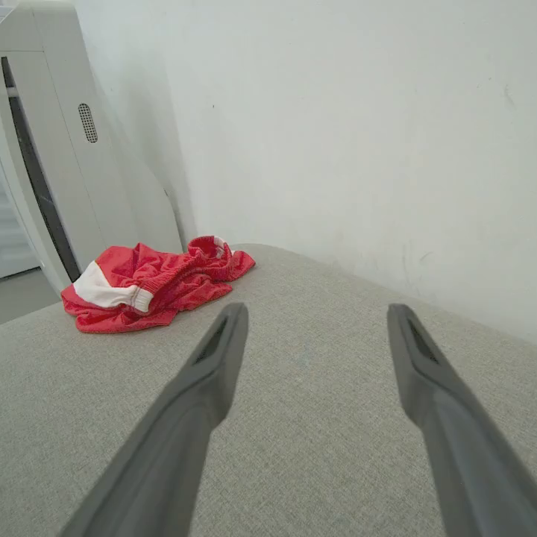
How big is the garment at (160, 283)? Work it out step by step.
Physical size ≈ 21.7 cm
Opposite edges: (61, 295), (241, 275)
Size in the image = √((241 − 61)² + (295 − 275)²) = 181 px
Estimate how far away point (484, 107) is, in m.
0.442
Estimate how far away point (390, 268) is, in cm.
63.9
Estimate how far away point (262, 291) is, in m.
0.453
